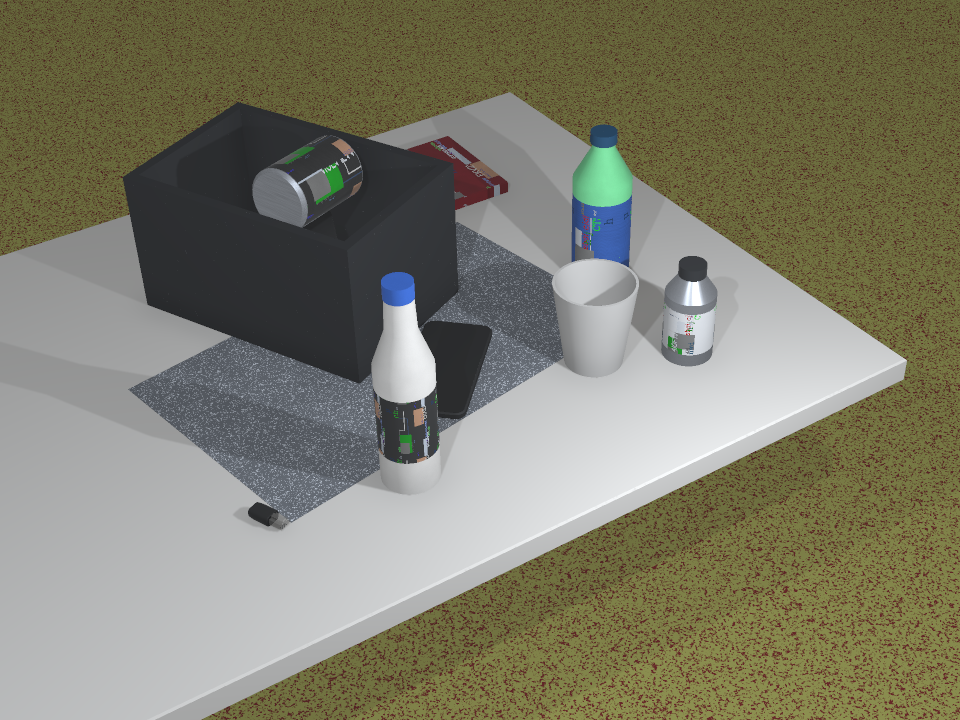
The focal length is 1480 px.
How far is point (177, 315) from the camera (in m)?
1.694
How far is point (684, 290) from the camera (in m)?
1.550
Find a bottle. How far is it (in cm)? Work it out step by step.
Location: (689, 314)
Edge pixels: (685, 365), (694, 256)
Span in pixels = sqrt((694 - 685)**2 + (365 - 256)**2) = 109 px
Physical span ~ 12.2 cm
Depth = focal length * physical span / span in pixels = 1480 * 12.2 / 109 = 165.7 cm
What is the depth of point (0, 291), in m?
1.744
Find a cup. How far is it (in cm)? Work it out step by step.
Location: (594, 326)
Edge pixels: (595, 259), (595, 376)
Span in pixels = 376 - 259 = 117 px
Physical span ~ 12.6 cm
Depth = focal length * physical span / span in pixels = 1480 * 12.6 / 117 = 159.4 cm
